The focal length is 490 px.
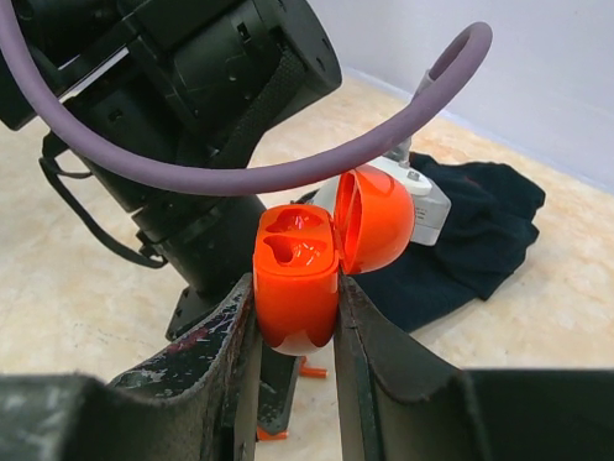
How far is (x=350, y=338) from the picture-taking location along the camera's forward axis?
0.101m

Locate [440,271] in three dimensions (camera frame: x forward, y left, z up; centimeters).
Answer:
(42.4, -11.7, -3.6)

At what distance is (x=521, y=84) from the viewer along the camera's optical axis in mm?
643

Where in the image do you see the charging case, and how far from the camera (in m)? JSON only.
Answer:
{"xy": [299, 258], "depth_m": 0.116}

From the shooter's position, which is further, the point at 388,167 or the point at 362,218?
the point at 388,167

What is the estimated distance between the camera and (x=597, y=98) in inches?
22.78

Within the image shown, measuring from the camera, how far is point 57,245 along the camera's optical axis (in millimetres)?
448

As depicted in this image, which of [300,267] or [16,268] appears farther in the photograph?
[16,268]

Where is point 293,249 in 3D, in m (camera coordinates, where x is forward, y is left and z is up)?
(0.121, 0.003, -0.005)

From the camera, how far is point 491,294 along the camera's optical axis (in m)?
0.430

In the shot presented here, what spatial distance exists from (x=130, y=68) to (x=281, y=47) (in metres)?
0.066

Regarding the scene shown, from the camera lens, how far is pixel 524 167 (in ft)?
2.073

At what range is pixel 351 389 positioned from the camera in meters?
0.099

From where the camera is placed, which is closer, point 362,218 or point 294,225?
point 362,218

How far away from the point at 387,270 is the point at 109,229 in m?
0.269

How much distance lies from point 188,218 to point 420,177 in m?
0.111

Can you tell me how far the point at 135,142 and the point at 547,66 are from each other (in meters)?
0.582

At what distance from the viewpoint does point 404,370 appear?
0.079 meters
